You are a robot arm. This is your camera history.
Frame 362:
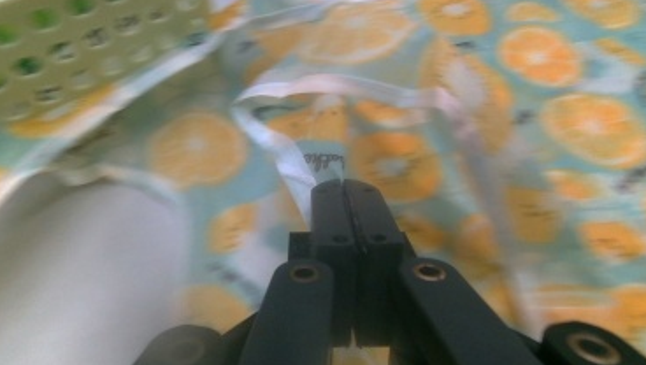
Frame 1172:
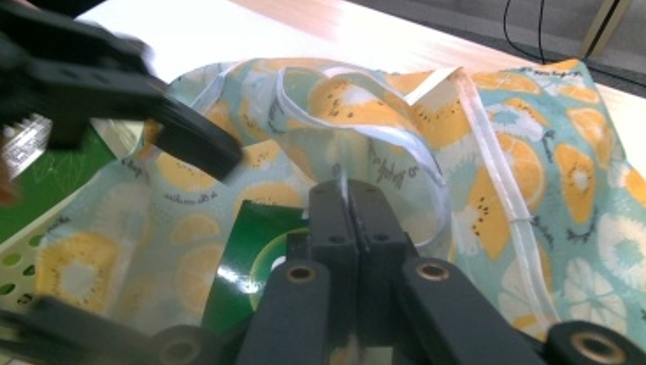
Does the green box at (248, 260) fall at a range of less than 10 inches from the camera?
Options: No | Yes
Yes
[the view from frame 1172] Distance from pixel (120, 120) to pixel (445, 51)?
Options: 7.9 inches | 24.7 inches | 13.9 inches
13.9 inches
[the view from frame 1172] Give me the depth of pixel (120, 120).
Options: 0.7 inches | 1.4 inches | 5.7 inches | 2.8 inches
5.7 inches
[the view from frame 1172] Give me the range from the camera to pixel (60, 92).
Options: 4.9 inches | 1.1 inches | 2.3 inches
4.9 inches
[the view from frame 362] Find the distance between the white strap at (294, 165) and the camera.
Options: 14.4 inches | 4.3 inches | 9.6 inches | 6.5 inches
6.5 inches
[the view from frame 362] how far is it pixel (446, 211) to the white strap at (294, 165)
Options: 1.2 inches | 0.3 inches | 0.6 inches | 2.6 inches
2.6 inches
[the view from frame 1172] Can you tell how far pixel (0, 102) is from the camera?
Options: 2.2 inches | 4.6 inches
4.6 inches
